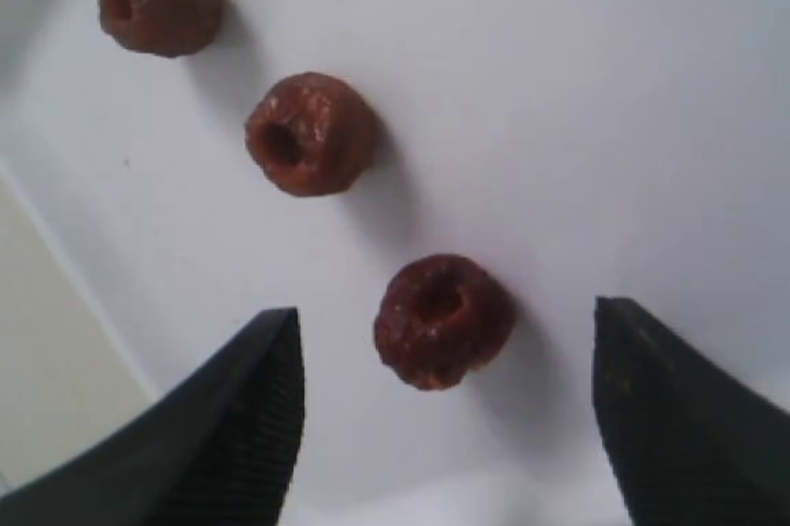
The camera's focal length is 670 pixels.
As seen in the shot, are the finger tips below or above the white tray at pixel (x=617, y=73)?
below
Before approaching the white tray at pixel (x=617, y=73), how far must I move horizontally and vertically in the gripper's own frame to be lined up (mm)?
right 30 millimeters, up 47 millimeters
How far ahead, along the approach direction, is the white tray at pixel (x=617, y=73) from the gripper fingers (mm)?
about 15 millimeters
